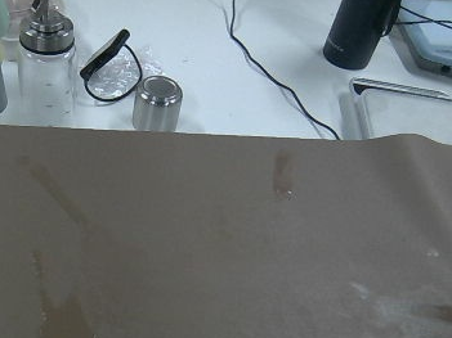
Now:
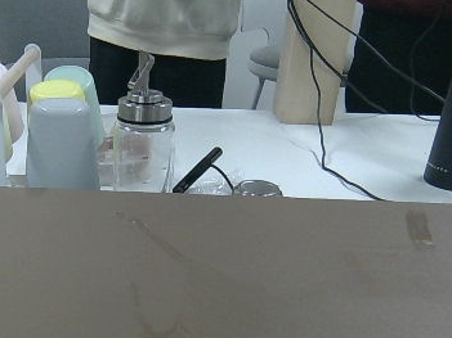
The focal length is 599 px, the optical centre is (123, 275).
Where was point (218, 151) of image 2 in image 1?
[126, 32]
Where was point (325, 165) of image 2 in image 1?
[233, 32]
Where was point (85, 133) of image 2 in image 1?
out of view
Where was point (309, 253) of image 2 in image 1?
[186, 209]
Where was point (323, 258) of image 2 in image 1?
[197, 215]
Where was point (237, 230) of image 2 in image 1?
[128, 180]
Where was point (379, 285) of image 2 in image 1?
[235, 246]
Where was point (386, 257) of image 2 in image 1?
[248, 212]
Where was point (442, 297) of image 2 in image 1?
[282, 258]
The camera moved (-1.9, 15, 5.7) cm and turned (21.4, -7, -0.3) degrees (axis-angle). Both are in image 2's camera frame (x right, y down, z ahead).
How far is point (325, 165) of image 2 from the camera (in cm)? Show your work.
Match in image 1: (233, 32)
Lens distortion: small
Without the rotation = (233, 32) rotated by (-21.4, 7, 0.3) degrees = (301, 265)
Shift in y = 265 - 165 = 100 px
Pixels from centre = 265 - 275 = -10 px
Depth = (focal length * move down - pixels from centre * move ahead) / shift = (599 * 15 - (-10) * 5.7) / 100 = (8985 - (-57)) / 100 = 9042 / 100 = 90.4 cm
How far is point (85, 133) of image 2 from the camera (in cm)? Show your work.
Match in image 1: out of view, so can't triangulate
Depth by eye: about 55.6 cm
